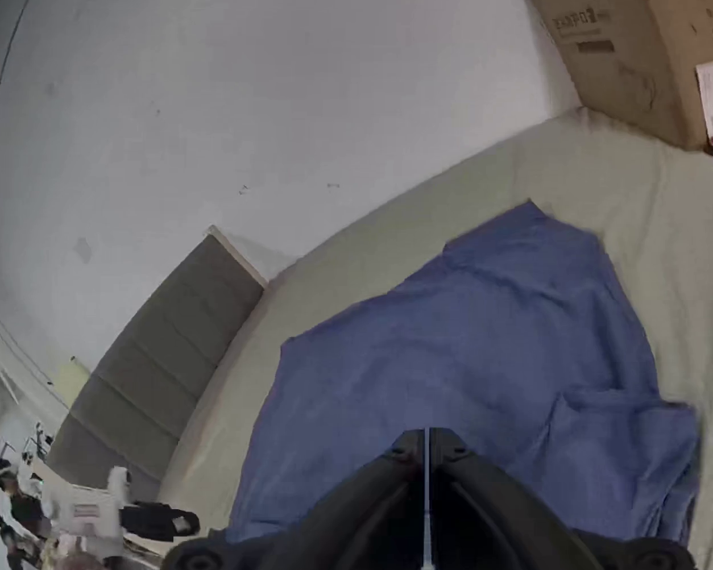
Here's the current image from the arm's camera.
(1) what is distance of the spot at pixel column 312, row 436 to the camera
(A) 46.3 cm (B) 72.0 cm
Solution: (A) 46.3 cm
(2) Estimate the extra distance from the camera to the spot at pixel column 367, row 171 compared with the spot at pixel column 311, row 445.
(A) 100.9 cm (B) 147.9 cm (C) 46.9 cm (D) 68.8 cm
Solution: (D) 68.8 cm
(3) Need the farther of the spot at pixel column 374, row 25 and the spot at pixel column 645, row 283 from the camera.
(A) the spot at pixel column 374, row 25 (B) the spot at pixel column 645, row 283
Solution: (A) the spot at pixel column 374, row 25
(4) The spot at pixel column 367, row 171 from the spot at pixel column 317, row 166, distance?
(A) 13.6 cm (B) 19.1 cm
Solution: (B) 19.1 cm
